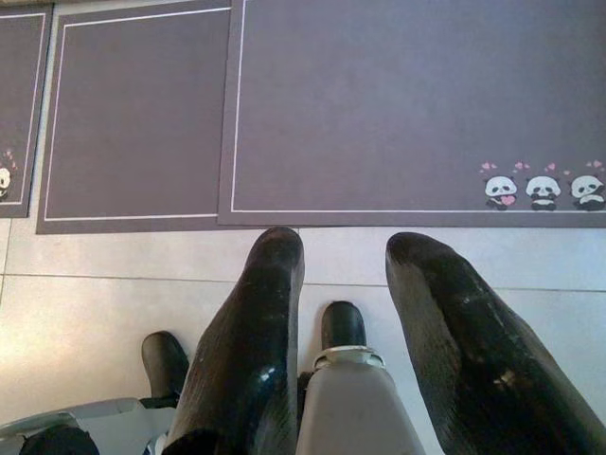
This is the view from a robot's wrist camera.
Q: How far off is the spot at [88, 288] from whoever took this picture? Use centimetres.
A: Roughly 69.9 centimetres from the viewpoint.
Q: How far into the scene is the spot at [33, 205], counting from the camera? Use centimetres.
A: Roughly 73.4 centimetres.
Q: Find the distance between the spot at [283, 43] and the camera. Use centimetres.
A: Close to 69.3 centimetres.
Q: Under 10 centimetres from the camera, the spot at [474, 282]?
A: yes
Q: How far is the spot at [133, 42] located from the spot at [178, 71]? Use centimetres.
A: About 11.9 centimetres.
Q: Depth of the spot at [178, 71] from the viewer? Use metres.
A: The spot at [178, 71] sits about 0.717 metres away.
